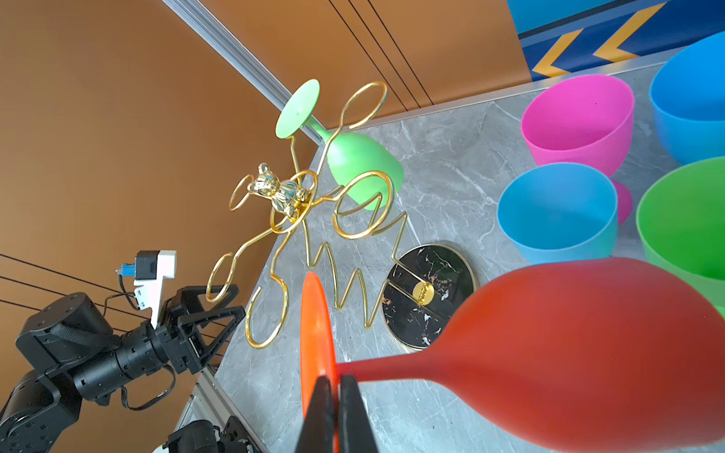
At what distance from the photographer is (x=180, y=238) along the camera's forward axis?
72.5 cm

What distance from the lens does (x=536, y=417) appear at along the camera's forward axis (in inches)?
4.74

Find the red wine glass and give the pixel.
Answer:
[591, 354]

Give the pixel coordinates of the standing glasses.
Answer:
(577, 116)

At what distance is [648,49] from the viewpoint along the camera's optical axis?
0.467m

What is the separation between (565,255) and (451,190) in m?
0.305

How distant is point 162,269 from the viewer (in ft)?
1.220

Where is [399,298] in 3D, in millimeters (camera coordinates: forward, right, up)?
(496, 56, -107)

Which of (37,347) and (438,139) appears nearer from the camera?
(37,347)

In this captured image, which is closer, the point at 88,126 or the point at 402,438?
the point at 402,438

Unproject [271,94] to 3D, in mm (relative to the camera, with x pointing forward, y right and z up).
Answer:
(855, -269, 364)

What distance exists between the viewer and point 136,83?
24.85 inches

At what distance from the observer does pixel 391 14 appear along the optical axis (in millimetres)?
550

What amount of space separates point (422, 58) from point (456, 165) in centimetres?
22.2

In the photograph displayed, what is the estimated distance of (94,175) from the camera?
594mm

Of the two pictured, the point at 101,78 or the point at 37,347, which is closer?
the point at 37,347

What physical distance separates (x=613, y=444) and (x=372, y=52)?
679 mm

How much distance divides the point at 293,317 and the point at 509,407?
0.595 m

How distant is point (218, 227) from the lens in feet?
2.589
